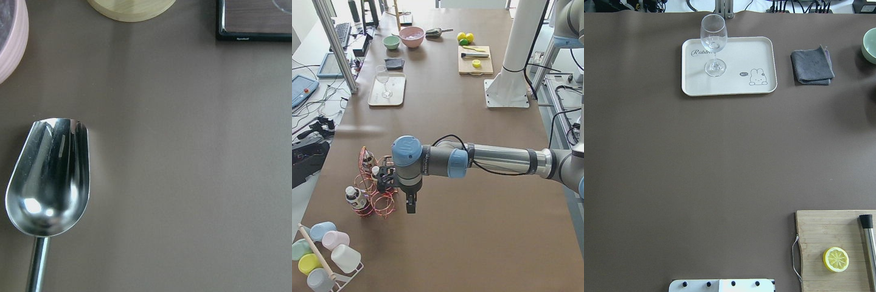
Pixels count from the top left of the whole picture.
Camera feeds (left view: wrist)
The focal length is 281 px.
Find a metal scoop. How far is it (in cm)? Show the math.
Location: (52, 183)
Opposite edges: (6, 191), (81, 216)
Size in pixels = sqrt((81 - 6)**2 + (216 - 191)**2) = 79 px
Actual size ~ 9.6 cm
Depth = focal length * actual size / size in pixels = 281 * 9.6 / 79 = 34.1 cm
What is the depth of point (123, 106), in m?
0.381
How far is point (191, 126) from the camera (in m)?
0.380
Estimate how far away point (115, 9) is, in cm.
37.6
